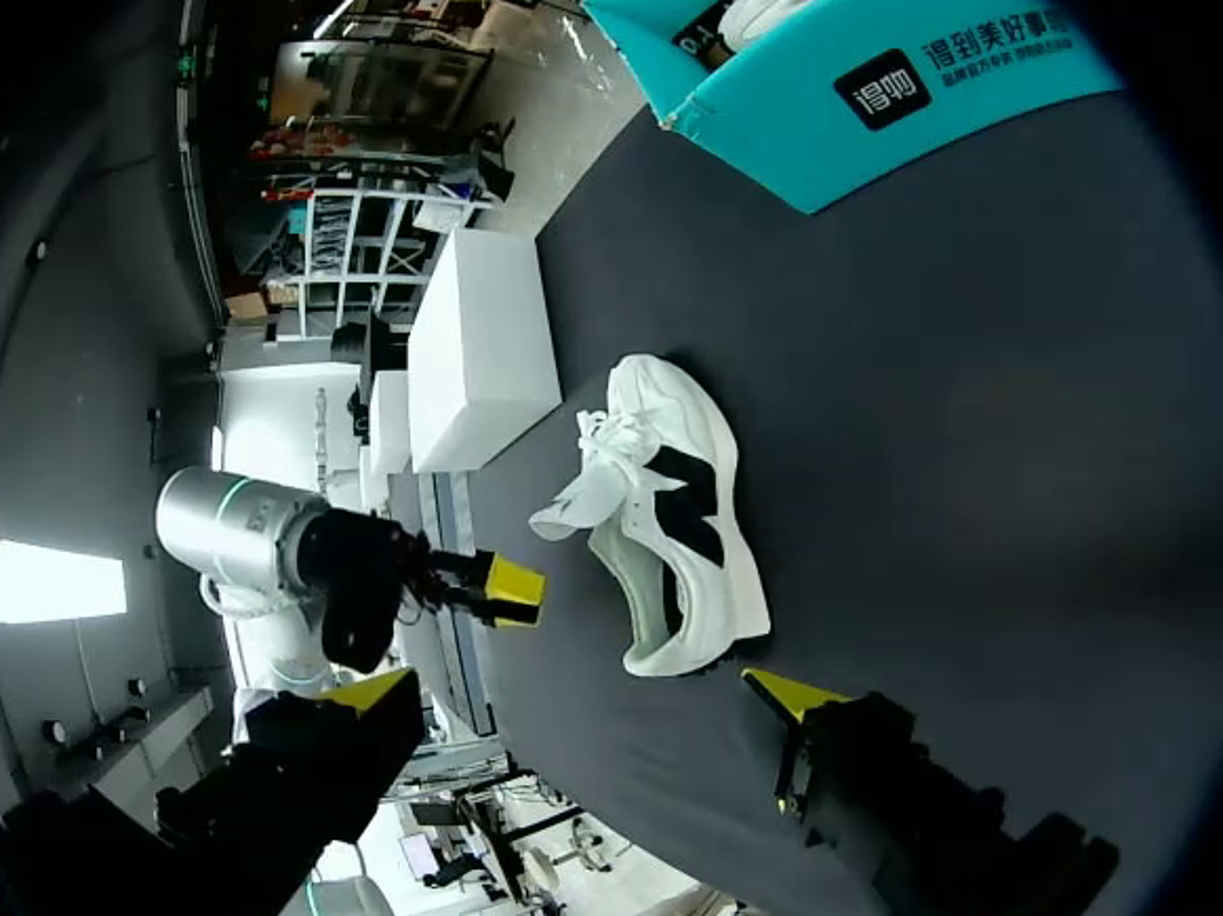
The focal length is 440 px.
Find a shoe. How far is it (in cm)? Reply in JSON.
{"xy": [649, 493], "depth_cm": 34.0}
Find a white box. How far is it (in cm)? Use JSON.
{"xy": [480, 350], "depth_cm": 53.9}
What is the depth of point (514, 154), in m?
2.374
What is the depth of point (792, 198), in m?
0.239
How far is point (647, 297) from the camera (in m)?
0.433
